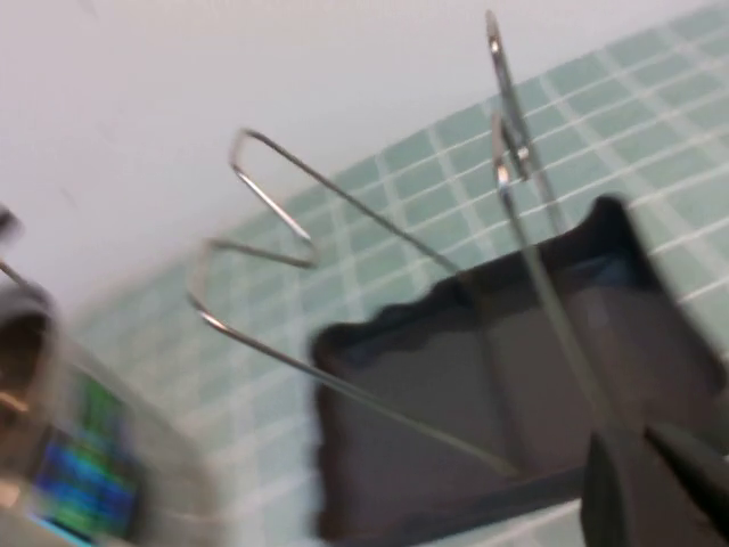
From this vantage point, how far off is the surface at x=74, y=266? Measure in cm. 64.0
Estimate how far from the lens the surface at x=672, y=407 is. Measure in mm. 347
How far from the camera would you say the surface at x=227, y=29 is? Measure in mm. 536
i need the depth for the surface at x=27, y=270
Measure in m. 0.631
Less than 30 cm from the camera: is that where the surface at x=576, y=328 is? Nope
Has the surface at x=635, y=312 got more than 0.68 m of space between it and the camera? Nope
